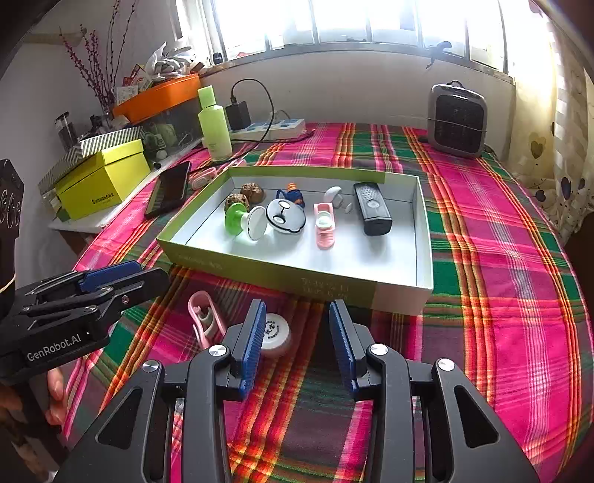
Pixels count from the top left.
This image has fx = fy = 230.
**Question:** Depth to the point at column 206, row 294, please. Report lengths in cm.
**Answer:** 17.0 cm

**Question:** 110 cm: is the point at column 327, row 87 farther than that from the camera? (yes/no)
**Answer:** no

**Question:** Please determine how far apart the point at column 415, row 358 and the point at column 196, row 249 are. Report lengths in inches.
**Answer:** 7.4 in

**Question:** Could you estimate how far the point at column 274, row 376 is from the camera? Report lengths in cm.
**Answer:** 13.5 cm

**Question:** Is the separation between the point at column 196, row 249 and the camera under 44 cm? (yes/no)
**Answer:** yes

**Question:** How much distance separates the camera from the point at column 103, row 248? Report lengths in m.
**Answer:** 0.278 m

